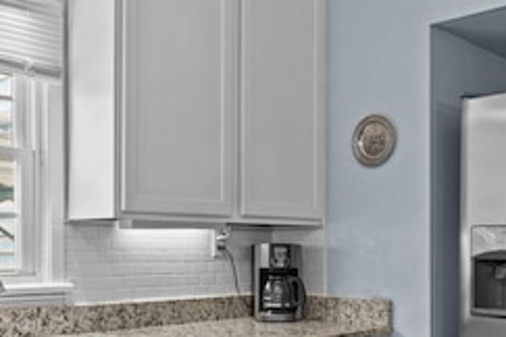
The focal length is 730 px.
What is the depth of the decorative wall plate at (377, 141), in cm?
312.9
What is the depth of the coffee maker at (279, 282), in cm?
323.1
